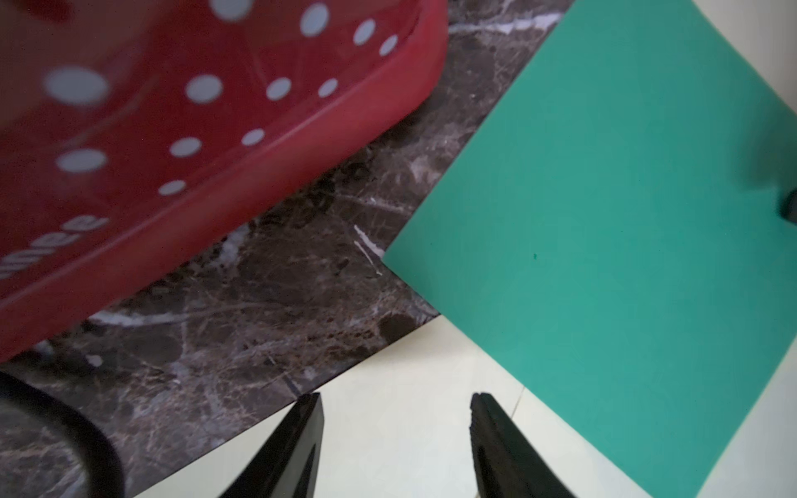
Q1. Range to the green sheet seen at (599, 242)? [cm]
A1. 13.3 centimetres

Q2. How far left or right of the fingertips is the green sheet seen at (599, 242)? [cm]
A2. 9.7 centimetres right

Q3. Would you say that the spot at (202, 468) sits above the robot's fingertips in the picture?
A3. no

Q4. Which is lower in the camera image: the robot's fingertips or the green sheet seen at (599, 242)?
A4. the robot's fingertips

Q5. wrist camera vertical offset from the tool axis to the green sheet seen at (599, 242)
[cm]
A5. 3.0 centimetres up

